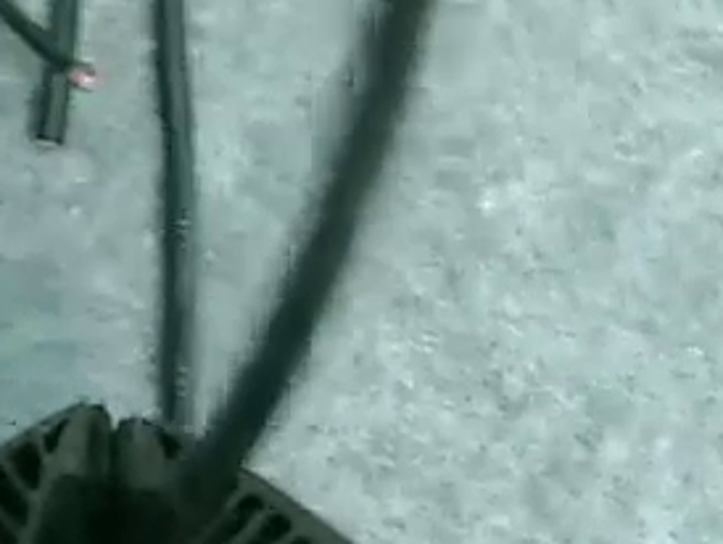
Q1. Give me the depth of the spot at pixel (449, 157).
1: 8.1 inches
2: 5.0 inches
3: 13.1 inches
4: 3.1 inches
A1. 1

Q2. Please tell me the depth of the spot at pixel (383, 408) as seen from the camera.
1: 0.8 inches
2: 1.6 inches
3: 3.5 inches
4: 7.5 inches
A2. 4

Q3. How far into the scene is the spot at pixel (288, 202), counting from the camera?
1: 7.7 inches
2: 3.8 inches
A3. 1

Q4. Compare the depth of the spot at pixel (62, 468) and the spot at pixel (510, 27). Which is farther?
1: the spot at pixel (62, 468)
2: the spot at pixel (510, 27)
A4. 2

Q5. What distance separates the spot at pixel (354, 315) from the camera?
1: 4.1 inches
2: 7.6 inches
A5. 2

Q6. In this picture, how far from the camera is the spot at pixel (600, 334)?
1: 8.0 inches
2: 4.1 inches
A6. 1

